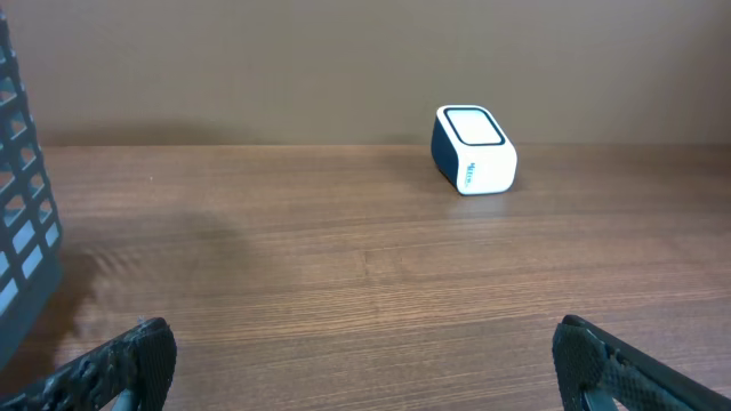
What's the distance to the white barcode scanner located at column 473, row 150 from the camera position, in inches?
18.9 in
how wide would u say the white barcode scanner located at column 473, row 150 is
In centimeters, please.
11.2 cm
